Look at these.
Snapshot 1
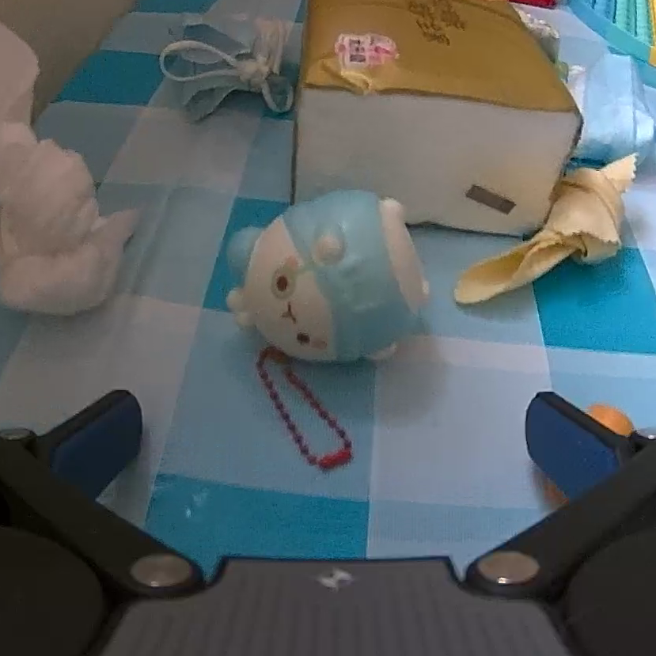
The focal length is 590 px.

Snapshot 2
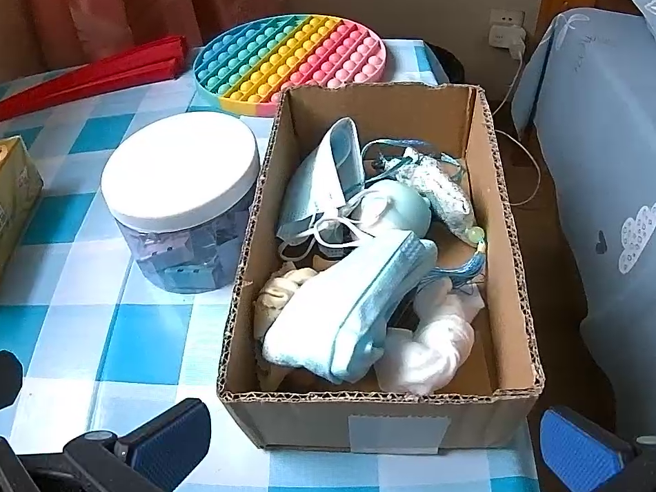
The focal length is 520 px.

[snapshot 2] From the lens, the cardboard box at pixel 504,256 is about 25.4 cm away.
